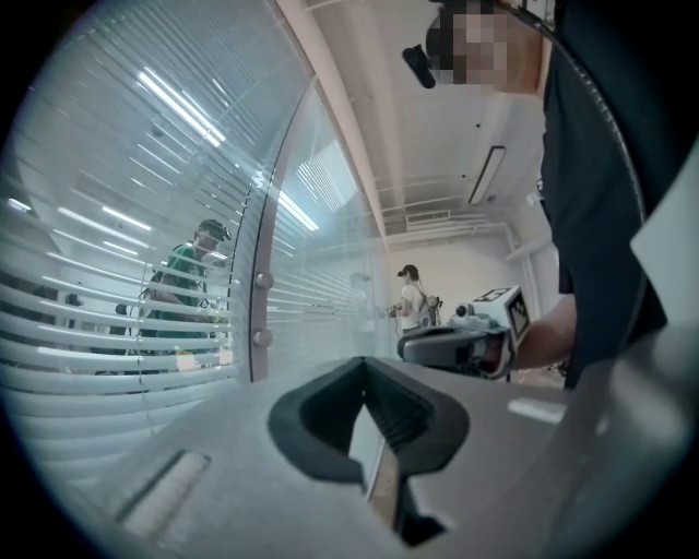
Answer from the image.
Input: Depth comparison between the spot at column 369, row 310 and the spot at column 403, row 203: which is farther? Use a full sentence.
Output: Between the spot at column 369, row 310 and the spot at column 403, row 203, the more distant from the lens is the spot at column 403, row 203.
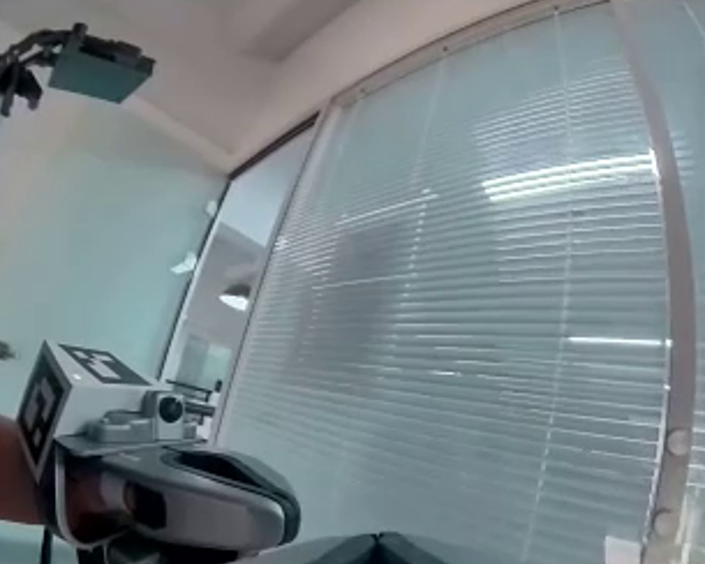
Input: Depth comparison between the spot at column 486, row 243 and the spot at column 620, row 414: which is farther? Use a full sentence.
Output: Between the spot at column 486, row 243 and the spot at column 620, row 414, the more distant from the lens is the spot at column 486, row 243.
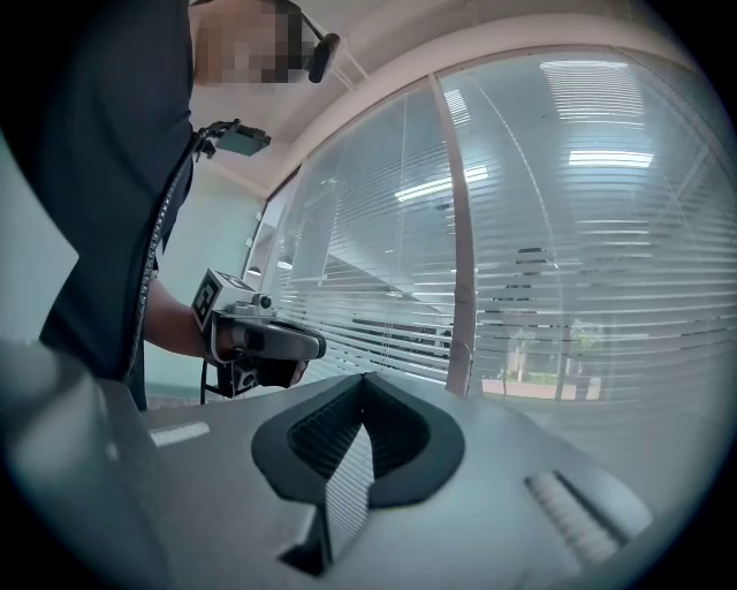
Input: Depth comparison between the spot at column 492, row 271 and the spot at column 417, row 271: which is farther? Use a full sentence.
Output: Between the spot at column 492, row 271 and the spot at column 417, row 271, the more distant from the lens is the spot at column 417, row 271.
